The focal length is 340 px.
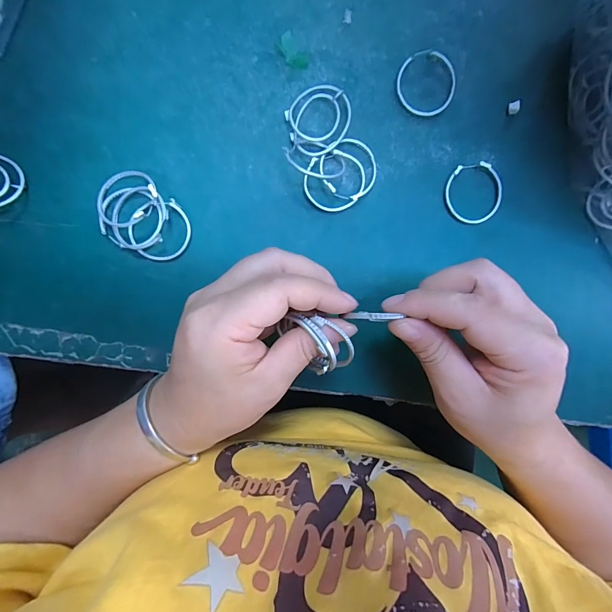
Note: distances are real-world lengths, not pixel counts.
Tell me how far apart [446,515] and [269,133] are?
251 millimetres

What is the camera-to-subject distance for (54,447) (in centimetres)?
20.0

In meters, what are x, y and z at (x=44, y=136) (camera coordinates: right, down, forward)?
(-0.170, -0.111, 0.224)

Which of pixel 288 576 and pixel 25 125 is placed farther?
pixel 25 125

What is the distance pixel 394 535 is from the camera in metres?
0.161

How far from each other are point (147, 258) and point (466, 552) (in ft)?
0.801

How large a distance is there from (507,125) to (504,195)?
0.161ft

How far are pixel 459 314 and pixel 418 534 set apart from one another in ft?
0.351

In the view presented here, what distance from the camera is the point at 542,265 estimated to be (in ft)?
0.822

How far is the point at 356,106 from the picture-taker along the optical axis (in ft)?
0.765

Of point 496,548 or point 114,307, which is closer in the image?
point 496,548

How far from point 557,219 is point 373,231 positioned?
13.4cm

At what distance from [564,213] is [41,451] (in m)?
0.375

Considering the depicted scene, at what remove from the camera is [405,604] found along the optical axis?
13.2cm

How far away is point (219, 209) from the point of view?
23.3cm

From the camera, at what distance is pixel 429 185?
0.785ft

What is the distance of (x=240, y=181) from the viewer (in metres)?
0.233

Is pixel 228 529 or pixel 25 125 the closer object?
pixel 228 529

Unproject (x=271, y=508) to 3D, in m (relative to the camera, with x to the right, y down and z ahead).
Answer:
(-0.016, 0.097, 0.164)

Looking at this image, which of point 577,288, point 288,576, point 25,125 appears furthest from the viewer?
point 577,288

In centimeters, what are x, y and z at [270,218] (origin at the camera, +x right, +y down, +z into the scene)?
(-2.4, -6.0, 23.6)

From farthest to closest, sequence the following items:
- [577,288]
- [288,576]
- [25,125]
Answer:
[577,288]
[25,125]
[288,576]

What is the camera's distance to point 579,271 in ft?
0.825
